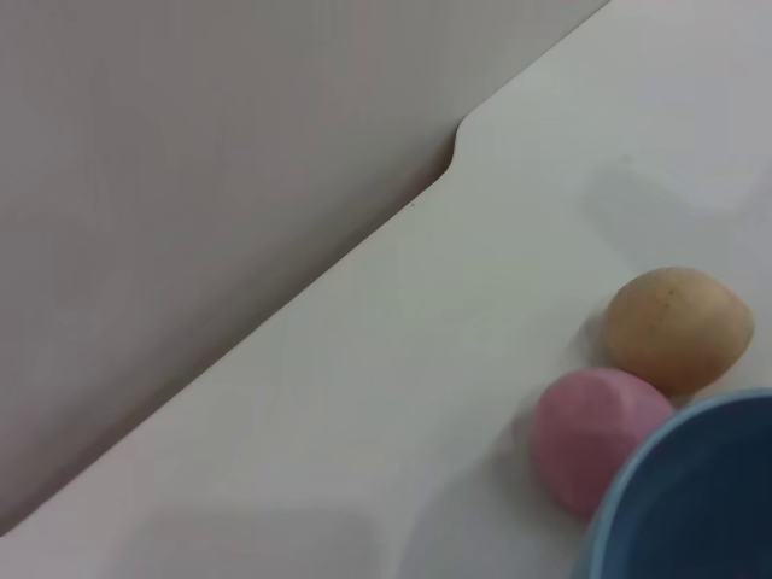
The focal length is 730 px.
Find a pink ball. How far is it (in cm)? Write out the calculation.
Pixel: (596, 413)
Opposite edges: (544, 483), (631, 375)
Span in the image = sqrt((631 - 544)^2 + (483 - 375)^2) = 139 px
Actual span: about 5.9 cm
Distance from the camera = focal length * actual span / span in the image = 730 * 5.9 / 139 = 31.0 cm
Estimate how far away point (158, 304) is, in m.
0.35
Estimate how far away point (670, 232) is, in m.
0.42
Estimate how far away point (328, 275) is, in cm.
40.3
